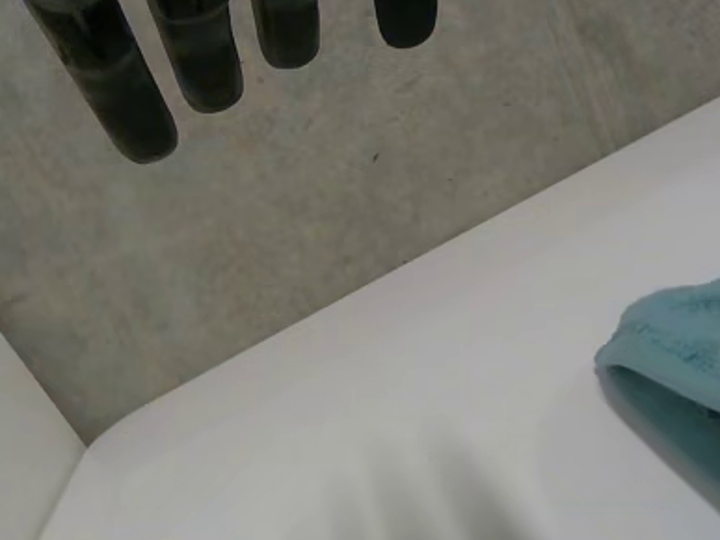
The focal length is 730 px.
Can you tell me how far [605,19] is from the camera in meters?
0.669

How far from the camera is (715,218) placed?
17.95 inches

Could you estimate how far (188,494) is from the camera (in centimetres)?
45.5

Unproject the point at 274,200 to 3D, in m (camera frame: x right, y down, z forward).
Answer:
(-0.075, -0.061, 0.666)

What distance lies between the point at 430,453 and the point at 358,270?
0.347m

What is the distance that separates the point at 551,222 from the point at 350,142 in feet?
0.632

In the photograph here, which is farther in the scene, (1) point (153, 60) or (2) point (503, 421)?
(1) point (153, 60)

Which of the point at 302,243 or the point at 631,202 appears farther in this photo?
the point at 302,243

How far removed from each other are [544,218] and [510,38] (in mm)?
171

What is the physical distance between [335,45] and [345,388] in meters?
0.314

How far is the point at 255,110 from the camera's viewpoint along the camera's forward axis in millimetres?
649

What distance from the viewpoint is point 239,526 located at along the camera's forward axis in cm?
38.1

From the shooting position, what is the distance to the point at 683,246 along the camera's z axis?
44.0 cm

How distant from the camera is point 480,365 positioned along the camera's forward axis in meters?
0.422

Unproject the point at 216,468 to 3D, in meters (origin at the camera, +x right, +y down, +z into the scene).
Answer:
(-0.091, 0.128, 0.471)

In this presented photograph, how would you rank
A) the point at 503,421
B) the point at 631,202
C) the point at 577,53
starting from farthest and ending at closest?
the point at 577,53 → the point at 631,202 → the point at 503,421

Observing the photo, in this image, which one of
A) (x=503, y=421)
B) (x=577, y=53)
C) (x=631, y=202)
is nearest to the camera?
(x=503, y=421)

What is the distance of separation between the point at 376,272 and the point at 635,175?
0.246 metres

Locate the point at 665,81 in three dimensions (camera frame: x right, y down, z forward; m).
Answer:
(0.292, -0.181, 0.686)

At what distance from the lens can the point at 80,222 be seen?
2.131ft

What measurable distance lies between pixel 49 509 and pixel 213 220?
267mm

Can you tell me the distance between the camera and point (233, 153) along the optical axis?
654 mm
